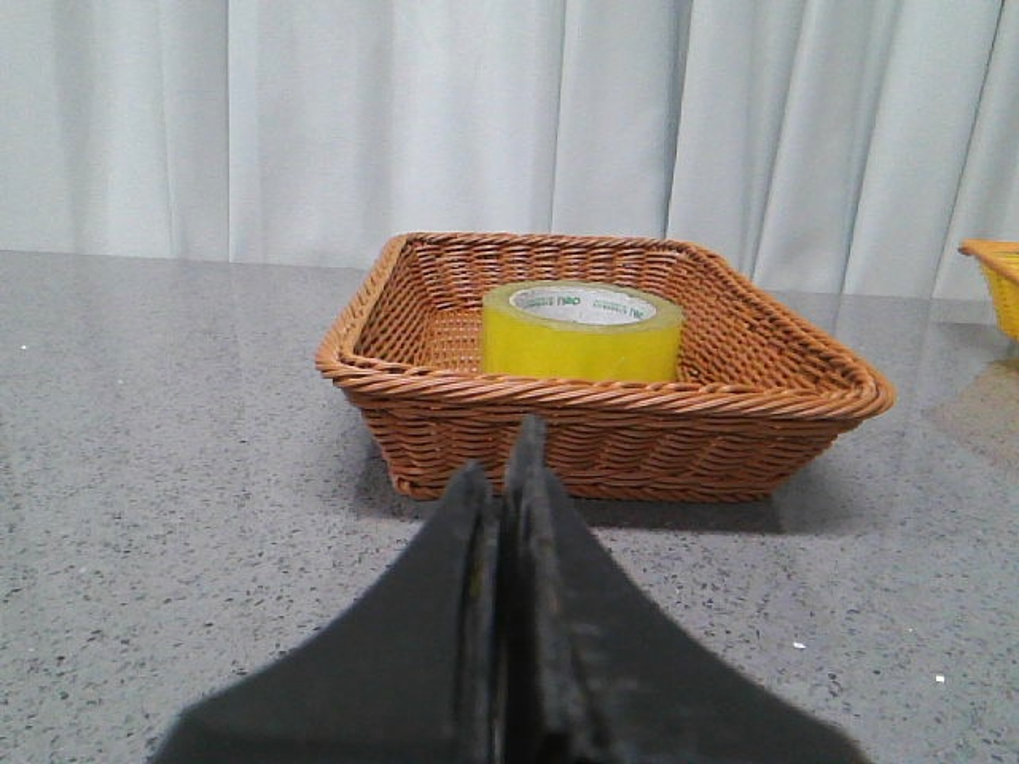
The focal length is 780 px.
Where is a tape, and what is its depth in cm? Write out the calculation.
Location: (567, 330)
Endpoints: (483, 325), (680, 335)
Size in pixels = sqrt((680 - 483)^2 + (335 - 325)^2) = 197 px
True size ≈ 10.5 cm
Distance = focal length * true size / size in pixels = 780 * 10.5 / 197 = 41.6 cm
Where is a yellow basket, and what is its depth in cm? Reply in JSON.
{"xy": [992, 261], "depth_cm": 60.7}
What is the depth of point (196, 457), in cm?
37.6
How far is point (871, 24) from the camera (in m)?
0.740
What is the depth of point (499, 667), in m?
0.094
